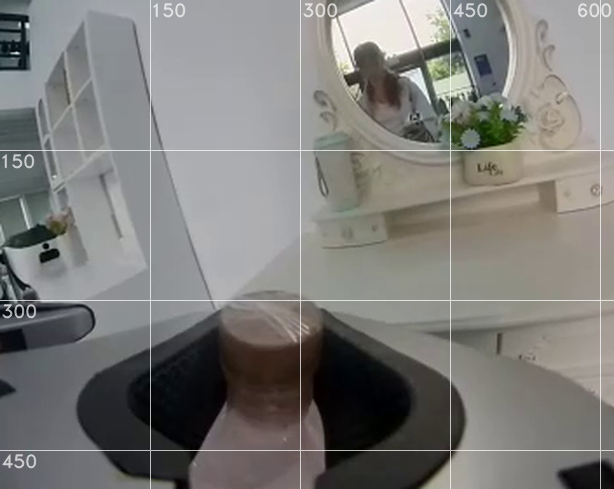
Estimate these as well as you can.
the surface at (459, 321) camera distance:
344 millimeters.
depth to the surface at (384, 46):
538 millimeters.
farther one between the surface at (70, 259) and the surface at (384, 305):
The surface at (70, 259).
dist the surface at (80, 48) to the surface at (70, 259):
1181 millimeters.
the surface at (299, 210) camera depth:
855 millimeters.
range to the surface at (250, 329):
85 millimeters.
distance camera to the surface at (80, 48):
725 millimeters.
